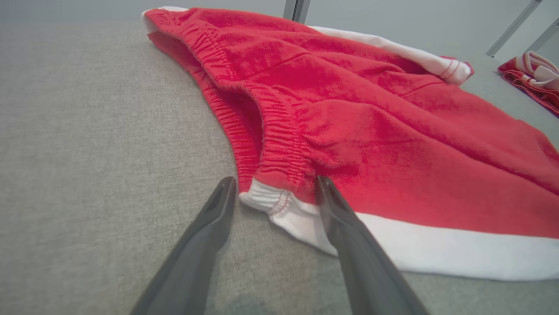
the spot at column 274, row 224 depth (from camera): 4 inches.
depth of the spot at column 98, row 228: 3 inches.
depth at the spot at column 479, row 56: 15 inches.
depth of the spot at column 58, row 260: 3 inches.
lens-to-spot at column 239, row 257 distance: 4 inches.
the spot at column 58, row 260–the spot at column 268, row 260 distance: 3 inches.
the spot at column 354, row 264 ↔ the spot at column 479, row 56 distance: 21 inches.
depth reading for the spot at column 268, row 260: 4 inches.
